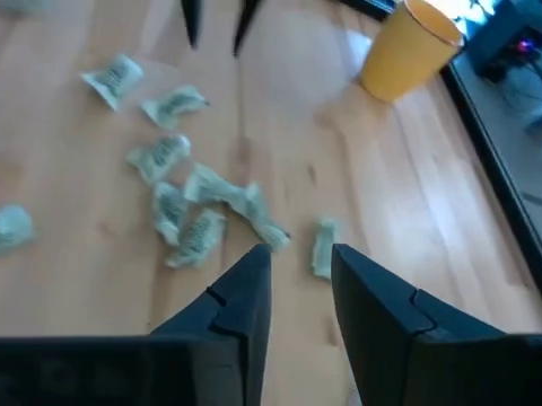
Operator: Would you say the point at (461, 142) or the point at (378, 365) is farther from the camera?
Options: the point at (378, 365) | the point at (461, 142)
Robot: the point at (461, 142)
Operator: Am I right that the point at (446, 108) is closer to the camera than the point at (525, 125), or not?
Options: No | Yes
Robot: Yes
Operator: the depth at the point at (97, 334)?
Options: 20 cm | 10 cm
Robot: 20 cm
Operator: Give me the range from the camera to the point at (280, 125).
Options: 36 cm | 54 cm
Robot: 36 cm
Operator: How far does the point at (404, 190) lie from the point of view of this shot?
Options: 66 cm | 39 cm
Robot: 39 cm
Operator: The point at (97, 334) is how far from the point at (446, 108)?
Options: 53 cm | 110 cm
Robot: 53 cm
